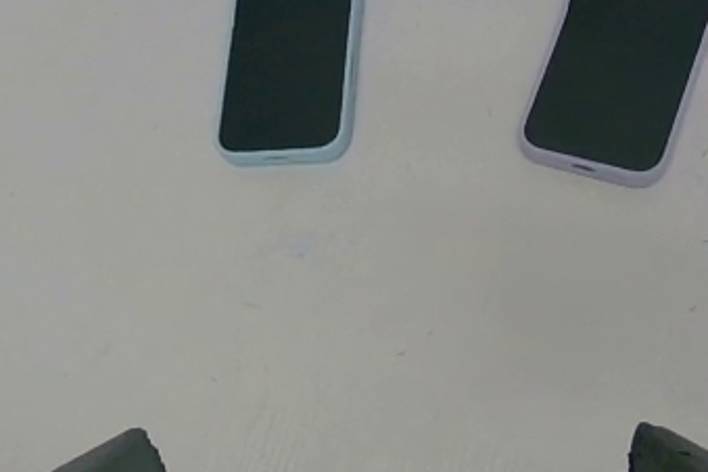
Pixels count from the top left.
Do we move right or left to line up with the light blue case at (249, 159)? left
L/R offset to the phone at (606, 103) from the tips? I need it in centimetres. right 10.2 centimetres
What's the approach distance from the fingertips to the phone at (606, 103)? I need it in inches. 10.7 inches
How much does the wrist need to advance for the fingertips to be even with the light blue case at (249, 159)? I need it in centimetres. 28.2 centimetres
